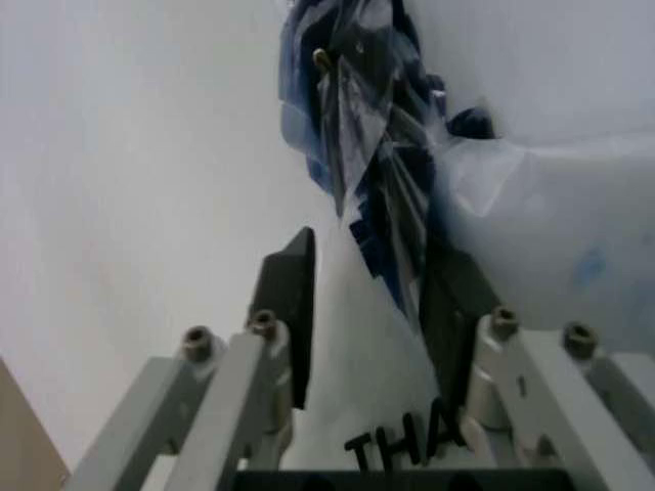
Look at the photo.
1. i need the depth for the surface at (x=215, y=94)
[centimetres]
Looks like 17.7 centimetres.
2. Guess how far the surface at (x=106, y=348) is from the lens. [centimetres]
About 34.5 centimetres from the camera.
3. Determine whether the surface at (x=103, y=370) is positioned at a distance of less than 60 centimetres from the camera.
Yes.
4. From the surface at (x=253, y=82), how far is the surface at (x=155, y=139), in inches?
Straight line: 3.4 inches.
